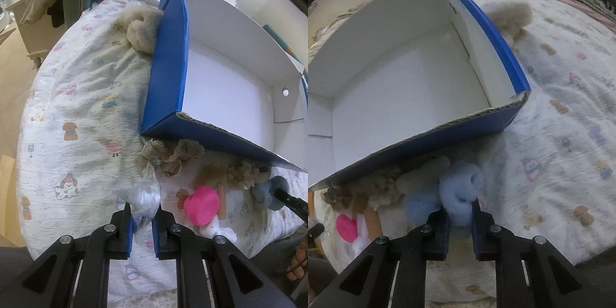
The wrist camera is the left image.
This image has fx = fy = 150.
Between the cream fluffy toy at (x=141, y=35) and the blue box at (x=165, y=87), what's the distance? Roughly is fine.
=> 17 cm
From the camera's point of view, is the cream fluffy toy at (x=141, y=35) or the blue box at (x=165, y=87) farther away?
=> the cream fluffy toy
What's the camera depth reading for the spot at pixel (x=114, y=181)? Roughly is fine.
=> 17 cm
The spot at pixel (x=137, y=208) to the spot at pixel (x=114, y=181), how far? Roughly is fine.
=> 9 cm
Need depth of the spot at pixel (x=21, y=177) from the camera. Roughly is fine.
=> 12 cm
